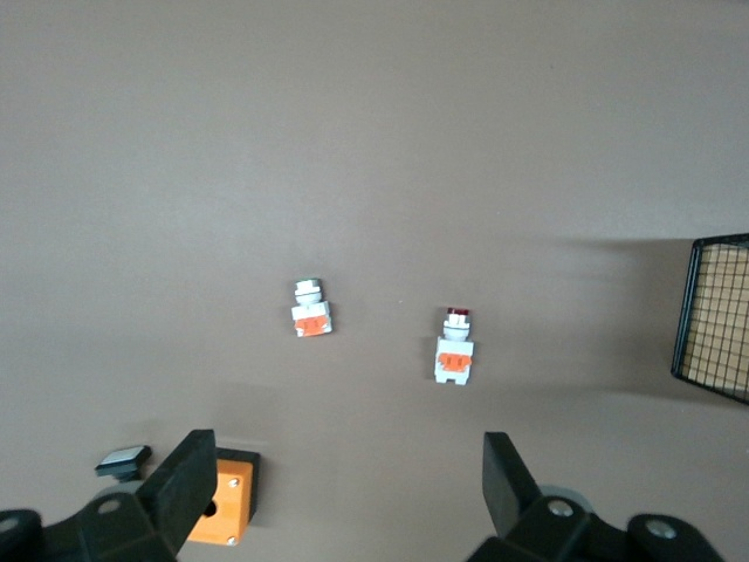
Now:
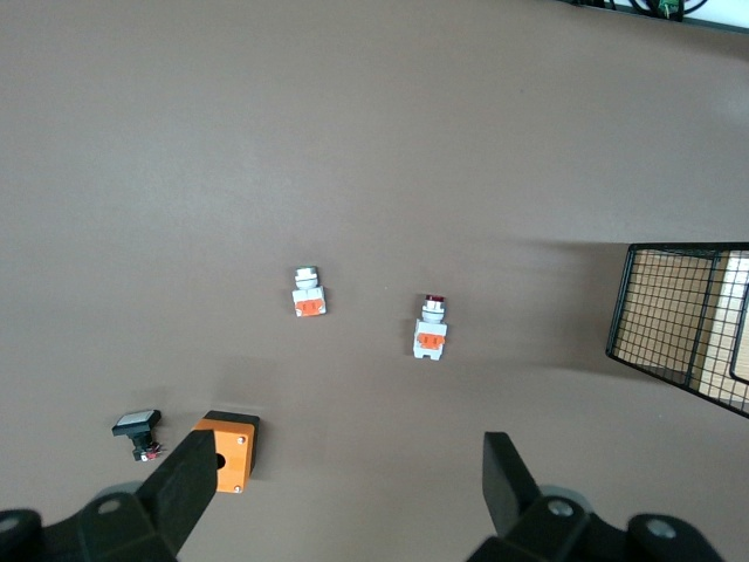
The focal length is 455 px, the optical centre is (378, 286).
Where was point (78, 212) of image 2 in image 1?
[62, 228]
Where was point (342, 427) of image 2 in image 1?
[355, 466]
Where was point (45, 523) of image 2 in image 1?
on the gripper
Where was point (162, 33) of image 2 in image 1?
[146, 30]
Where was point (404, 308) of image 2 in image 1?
[422, 324]
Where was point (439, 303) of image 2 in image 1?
[463, 317]
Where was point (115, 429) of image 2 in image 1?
[99, 468]
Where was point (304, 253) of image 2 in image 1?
[306, 264]
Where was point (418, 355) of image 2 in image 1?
[440, 379]
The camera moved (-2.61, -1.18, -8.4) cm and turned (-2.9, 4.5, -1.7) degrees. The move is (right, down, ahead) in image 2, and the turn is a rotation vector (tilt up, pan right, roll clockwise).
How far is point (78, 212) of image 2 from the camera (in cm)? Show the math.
Same point in image 1: (62, 228)
Lens distortion: small
Without the rotation = (62, 228) rotated by (2.9, -4.5, 1.7) degrees = (5, 190)
Disparity in x = 5 - 78 = -73 px
Pixels from centre = 5 - 378 = -373 px
Depth = (focal length · move right - pixels from centre · move ahead) / disparity = (455 · (-2.61) - (-373) · (-8.4)) / (-73) = (-1187.55 - 3133.2) / (-73) = -4320.75 / (-73) = 59.2 cm
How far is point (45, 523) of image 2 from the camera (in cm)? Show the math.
Same point in image 1: it moves with the camera, so can't triangulate
Estimated depth ≈ 62.3 cm
